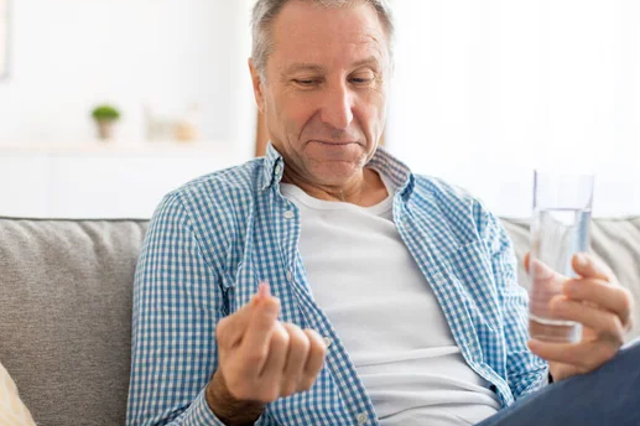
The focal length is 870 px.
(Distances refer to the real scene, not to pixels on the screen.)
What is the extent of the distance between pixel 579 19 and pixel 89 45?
11.5 ft

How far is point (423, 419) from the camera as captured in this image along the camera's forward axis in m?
1.36

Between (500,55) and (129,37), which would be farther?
(129,37)

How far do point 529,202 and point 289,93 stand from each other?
1824 mm

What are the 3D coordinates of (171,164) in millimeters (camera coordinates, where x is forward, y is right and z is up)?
(5145, -878, 289)

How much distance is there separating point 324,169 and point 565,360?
25.0 inches

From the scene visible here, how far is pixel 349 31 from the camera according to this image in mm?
1526

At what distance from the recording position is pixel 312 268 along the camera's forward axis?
1.47 meters

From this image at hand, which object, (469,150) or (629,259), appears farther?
(469,150)

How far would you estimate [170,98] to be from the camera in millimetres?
5896

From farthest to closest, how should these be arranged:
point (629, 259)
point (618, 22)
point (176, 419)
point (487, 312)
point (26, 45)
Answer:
point (26, 45), point (618, 22), point (629, 259), point (487, 312), point (176, 419)

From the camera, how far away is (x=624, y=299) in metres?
1.05

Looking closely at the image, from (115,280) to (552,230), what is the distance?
0.80 metres

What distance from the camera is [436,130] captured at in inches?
136

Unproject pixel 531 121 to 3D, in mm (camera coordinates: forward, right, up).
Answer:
(3163, 774, 333)

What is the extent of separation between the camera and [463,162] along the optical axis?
3.40 metres

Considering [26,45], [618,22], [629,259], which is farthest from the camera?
[26,45]

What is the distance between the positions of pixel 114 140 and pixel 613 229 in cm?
395

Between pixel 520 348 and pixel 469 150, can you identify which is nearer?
pixel 520 348

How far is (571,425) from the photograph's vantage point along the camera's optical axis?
1.05 m

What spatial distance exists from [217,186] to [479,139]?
2.02m

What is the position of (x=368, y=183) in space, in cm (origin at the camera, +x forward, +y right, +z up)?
(171, 10, 6)

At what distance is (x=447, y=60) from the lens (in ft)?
11.2
